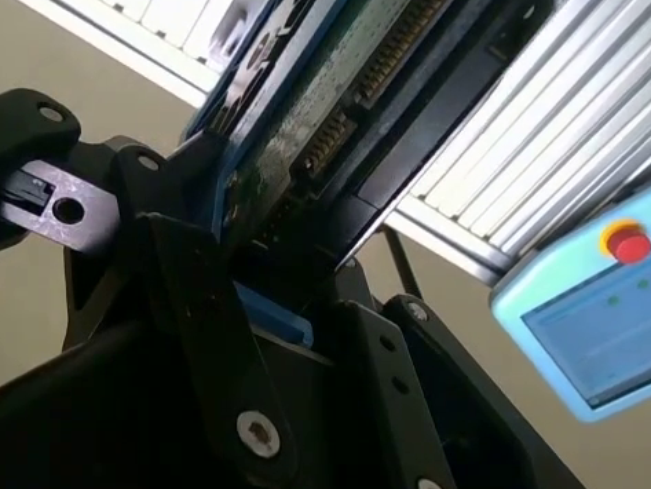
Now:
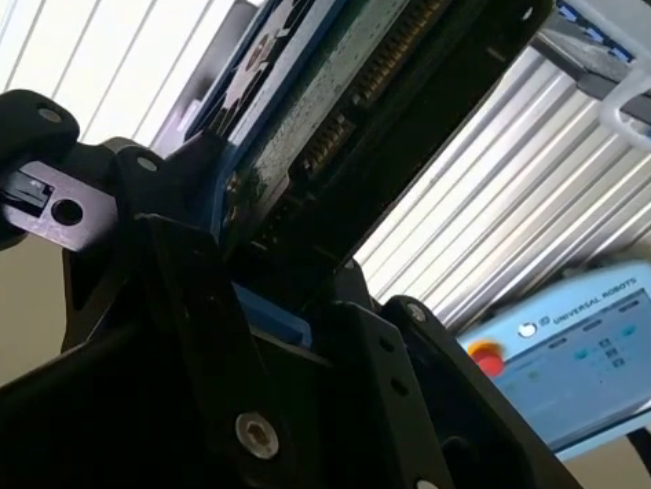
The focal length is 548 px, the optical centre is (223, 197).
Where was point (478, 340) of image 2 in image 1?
[617, 220]
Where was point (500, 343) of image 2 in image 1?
[642, 223]
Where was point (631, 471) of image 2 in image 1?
out of view
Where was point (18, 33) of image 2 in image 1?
out of view
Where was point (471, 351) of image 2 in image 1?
[606, 238]
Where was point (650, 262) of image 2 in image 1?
out of view
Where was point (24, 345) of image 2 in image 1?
[40, 313]
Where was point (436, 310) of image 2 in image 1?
[559, 192]
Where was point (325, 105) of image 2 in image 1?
moved
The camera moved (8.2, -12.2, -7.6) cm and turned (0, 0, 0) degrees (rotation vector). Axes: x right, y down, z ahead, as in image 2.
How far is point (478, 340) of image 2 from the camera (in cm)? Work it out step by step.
Same point in image 1: (617, 220)
Lens distortion: small
Without the rotation = (617, 220) rotated by (0, 0, 0) degrees = (617, 220)
Shift in x = 617 - 478 = 139 px
Pixels from centre = 617 - 223 = 394 px
Depth = (focal length * move right - pixels from centre * move ahead) / shift = (548 * 8.2 - 394 * (-7.6)) / 139 = (4493.6 - (-2994.4)) / 139 = 7488 / 139 = 53.9 cm
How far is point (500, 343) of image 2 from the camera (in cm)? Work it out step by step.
Same point in image 1: (642, 223)
Lens distortion: too large to triangulate
Depth ~ 53.1 cm
